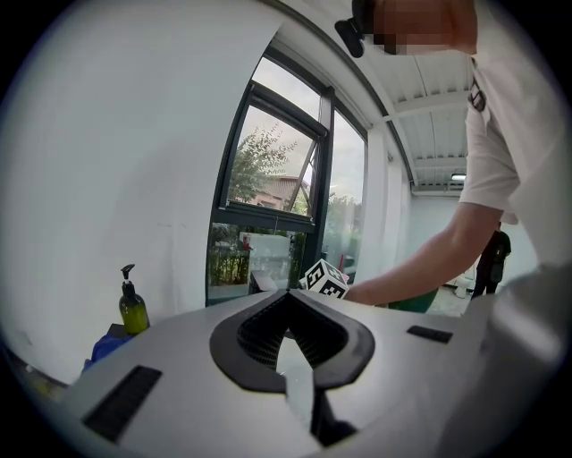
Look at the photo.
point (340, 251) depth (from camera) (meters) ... 1.59
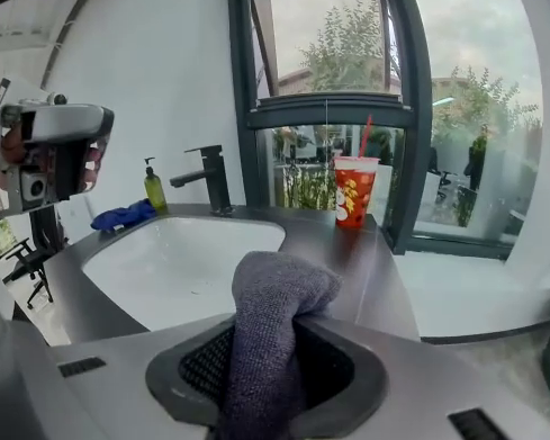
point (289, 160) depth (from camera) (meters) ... 0.94
